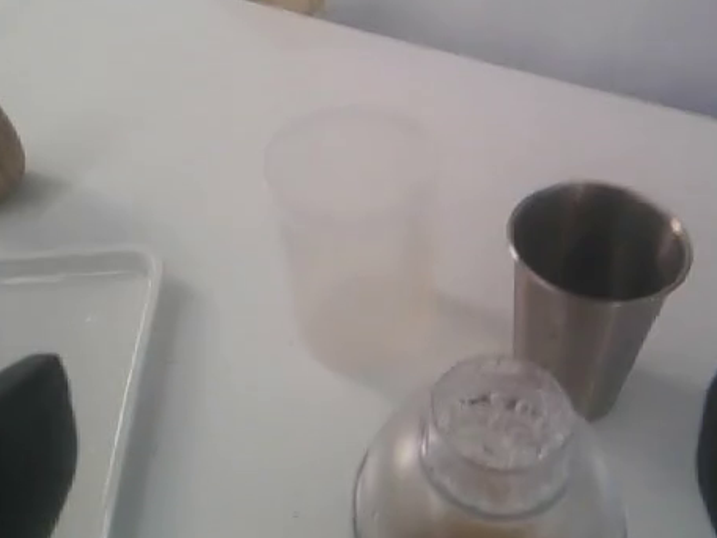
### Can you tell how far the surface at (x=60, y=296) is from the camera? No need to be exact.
55 centimetres

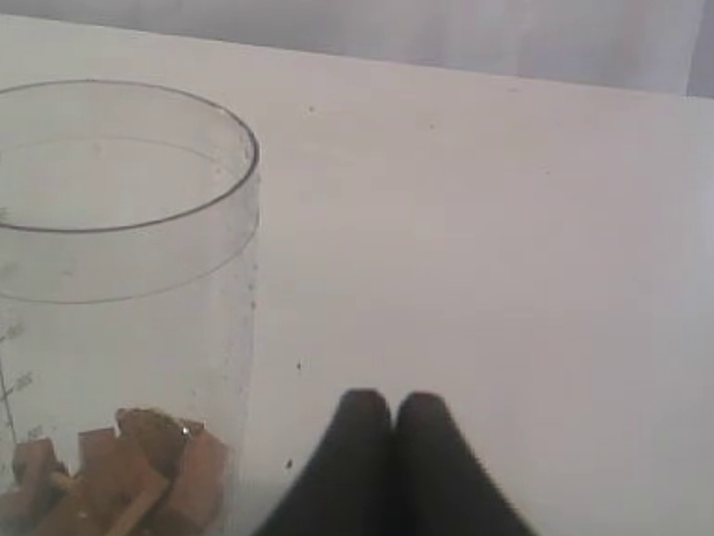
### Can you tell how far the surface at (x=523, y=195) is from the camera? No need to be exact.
55 centimetres

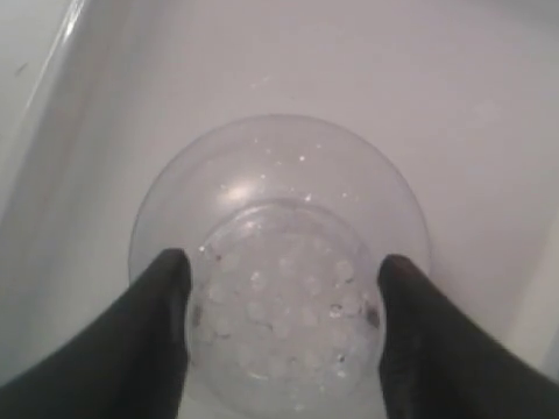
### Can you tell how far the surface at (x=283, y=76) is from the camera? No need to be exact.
18 centimetres

